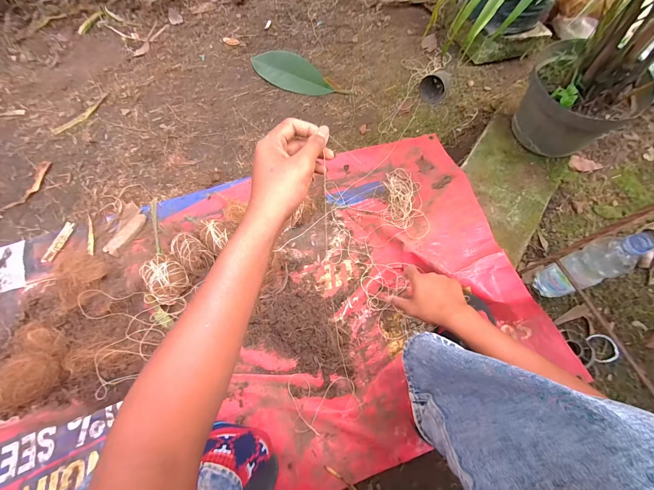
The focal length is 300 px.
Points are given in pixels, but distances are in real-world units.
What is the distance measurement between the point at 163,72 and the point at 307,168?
36.50 inches

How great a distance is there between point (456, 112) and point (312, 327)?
73.6cm

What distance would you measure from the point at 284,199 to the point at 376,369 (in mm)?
460

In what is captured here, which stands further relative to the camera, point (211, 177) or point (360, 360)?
point (211, 177)

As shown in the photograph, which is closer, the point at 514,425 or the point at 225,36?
the point at 514,425

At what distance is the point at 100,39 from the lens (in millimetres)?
1014

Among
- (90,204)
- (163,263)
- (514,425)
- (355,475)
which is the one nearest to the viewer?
(514,425)

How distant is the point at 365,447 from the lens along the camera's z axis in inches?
22.64

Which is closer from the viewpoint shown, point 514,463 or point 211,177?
point 514,463

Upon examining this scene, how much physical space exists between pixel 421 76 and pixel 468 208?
50.8cm

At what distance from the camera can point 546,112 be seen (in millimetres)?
622

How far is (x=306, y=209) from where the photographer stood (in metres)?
0.71

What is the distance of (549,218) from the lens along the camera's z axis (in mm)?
756

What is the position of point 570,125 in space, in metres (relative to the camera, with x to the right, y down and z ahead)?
(0.501, -0.246, 0.619)

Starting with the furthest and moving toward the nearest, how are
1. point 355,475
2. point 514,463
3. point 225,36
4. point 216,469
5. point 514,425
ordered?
point 225,36 > point 355,475 > point 216,469 > point 514,425 > point 514,463

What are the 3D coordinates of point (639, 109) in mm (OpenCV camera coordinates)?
(622, -270, 597)

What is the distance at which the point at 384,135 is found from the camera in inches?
33.52

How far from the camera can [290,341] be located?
630 mm

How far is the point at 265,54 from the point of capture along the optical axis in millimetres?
972

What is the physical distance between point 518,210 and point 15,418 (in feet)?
3.67

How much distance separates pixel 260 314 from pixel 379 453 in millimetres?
357

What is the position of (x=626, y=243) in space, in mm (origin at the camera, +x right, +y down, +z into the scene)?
(481, -2, 482)

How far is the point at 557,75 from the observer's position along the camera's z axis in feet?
2.14
